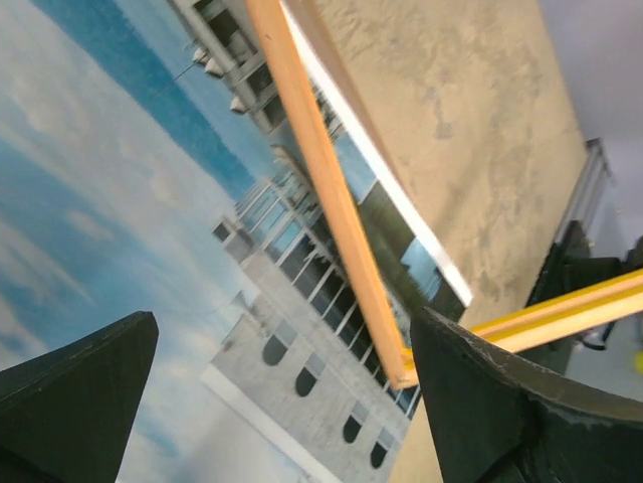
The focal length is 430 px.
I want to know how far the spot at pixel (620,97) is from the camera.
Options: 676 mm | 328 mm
676 mm
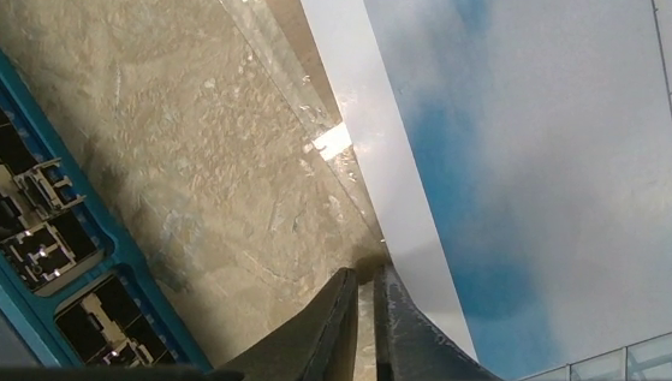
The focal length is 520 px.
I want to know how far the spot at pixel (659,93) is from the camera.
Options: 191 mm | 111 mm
111 mm
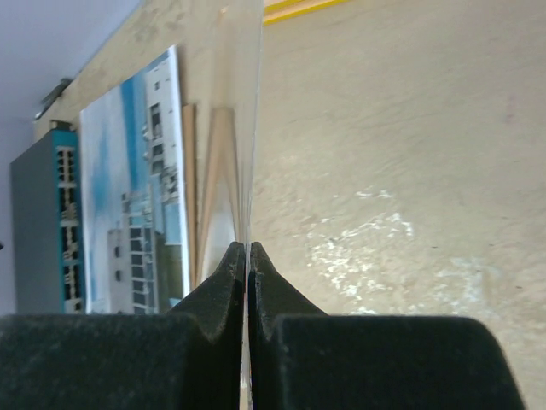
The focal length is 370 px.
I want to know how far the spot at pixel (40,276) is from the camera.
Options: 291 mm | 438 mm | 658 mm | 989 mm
658 mm
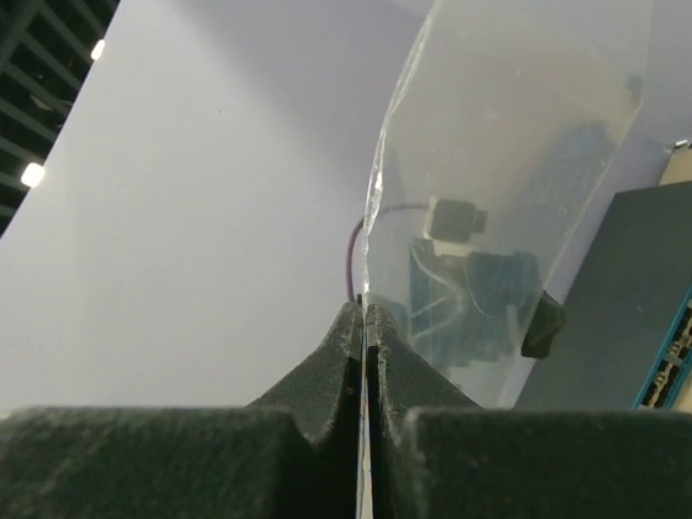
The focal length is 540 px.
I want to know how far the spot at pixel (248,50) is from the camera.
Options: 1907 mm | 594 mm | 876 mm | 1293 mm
876 mm
